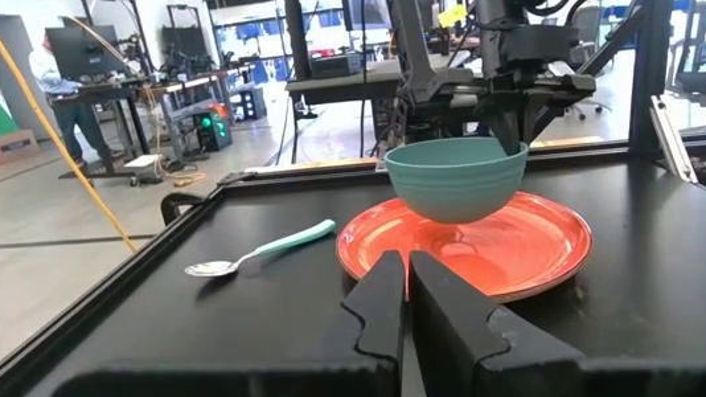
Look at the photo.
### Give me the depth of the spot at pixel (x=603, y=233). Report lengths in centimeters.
47.9 cm.

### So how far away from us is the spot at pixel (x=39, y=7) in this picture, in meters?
4.840 m.

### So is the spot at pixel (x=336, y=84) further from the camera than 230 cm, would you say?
No.

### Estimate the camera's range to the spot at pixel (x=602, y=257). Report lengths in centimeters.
43.4 cm.

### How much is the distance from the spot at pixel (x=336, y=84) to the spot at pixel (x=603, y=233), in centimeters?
88.9 cm.

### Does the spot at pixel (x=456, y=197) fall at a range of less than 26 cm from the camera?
No.

